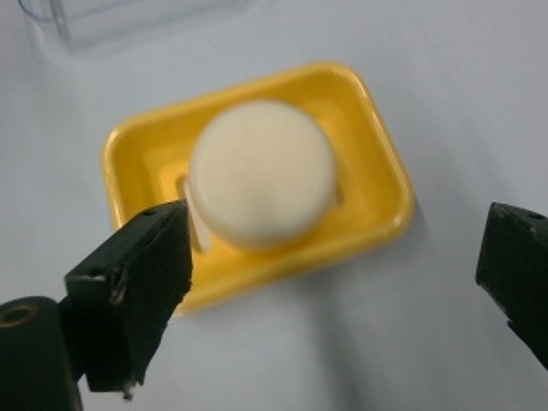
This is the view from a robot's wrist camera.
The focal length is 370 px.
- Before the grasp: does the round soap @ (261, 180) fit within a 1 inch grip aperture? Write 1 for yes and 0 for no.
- 0
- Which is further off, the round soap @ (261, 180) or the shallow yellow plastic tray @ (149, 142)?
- The shallow yellow plastic tray is further away.
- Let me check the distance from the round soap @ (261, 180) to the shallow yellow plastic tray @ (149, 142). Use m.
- approx 0.067 meters
